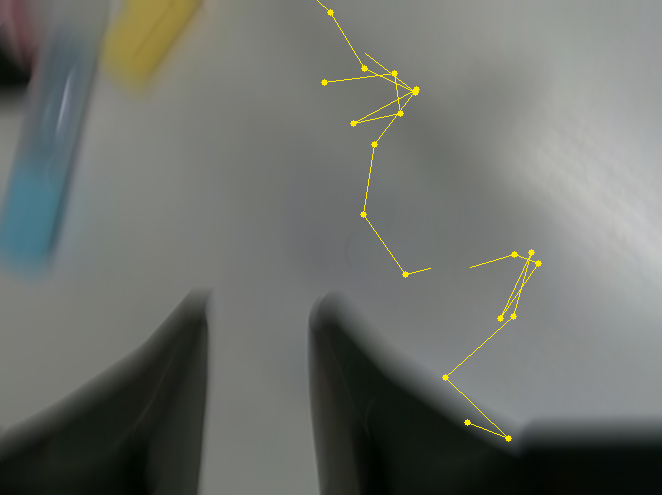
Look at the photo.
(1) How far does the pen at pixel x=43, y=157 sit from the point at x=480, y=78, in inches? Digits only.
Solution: 6.9
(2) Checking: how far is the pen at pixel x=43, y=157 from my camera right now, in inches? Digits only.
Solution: 10.6
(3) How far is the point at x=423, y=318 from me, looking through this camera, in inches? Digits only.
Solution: 10.3
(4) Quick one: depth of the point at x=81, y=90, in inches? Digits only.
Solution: 10.7
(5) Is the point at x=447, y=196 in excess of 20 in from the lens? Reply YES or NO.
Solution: NO
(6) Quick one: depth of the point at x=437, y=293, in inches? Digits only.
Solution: 10.2
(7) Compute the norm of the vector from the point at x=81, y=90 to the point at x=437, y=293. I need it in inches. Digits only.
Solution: 6.5
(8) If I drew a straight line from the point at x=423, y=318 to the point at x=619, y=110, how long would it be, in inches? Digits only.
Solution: 3.9
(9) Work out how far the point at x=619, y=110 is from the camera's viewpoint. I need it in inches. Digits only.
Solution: 9.3
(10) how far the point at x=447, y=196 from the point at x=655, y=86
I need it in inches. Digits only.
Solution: 3.0
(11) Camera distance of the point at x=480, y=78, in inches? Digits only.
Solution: 9.5
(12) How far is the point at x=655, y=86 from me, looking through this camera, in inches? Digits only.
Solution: 9.1
